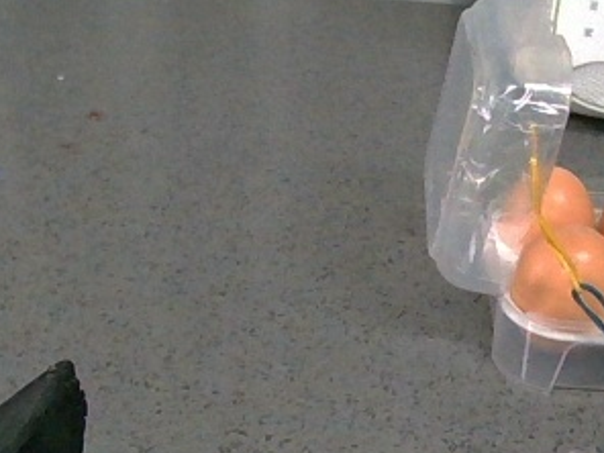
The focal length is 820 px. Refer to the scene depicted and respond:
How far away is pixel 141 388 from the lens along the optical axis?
0.33 metres

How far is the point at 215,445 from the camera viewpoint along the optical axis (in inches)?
11.87

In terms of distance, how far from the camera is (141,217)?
433mm

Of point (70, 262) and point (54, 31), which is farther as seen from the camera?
point (54, 31)

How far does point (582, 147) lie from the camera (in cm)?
51.6

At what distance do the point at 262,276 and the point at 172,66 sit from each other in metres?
0.28

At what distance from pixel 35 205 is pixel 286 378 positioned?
0.19 metres

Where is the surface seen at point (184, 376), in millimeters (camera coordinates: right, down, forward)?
(-47, 60, 331)

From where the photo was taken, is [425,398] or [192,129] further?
[192,129]

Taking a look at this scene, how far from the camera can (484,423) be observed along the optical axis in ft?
1.02

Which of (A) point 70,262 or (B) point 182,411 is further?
(A) point 70,262

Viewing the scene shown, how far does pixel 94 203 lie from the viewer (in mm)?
444

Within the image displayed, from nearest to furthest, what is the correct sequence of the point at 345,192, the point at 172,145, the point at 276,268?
1. the point at 276,268
2. the point at 345,192
3. the point at 172,145

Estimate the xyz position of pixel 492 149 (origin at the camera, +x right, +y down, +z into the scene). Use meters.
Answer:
(0.065, -0.026, 0.276)

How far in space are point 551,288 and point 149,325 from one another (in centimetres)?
17.0

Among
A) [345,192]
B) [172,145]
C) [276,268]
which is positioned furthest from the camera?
[172,145]

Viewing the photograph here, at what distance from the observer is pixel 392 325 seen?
360 millimetres

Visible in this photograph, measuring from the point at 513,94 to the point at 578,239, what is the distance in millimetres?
75

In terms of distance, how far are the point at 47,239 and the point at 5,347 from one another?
8.1 cm

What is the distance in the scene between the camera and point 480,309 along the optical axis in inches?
14.61

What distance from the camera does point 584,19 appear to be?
1.590ft

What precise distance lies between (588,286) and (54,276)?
240 mm

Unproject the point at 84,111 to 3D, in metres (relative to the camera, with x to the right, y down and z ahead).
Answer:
(-0.142, -0.076, 0.541)
